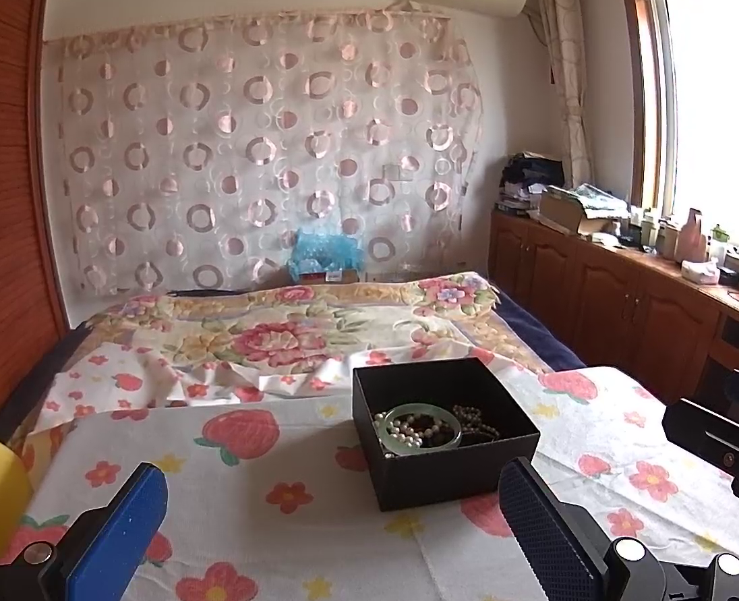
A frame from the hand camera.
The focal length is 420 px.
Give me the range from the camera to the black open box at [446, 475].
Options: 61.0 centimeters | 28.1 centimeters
28.1 centimeters
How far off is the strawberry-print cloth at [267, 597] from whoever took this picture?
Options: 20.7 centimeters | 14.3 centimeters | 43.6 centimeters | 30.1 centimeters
20.7 centimeters
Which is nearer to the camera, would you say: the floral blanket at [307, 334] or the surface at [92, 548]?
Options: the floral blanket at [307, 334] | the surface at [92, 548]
the surface at [92, 548]
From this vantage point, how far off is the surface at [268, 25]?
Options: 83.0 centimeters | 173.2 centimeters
173.2 centimeters
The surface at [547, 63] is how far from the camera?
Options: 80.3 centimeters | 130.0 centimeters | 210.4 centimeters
210.4 centimeters
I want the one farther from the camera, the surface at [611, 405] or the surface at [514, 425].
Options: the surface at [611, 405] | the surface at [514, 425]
the surface at [611, 405]
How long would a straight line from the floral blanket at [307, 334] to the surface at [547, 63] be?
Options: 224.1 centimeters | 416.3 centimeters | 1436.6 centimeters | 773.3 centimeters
224.1 centimeters
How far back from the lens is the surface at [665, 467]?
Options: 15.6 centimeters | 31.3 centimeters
31.3 centimeters
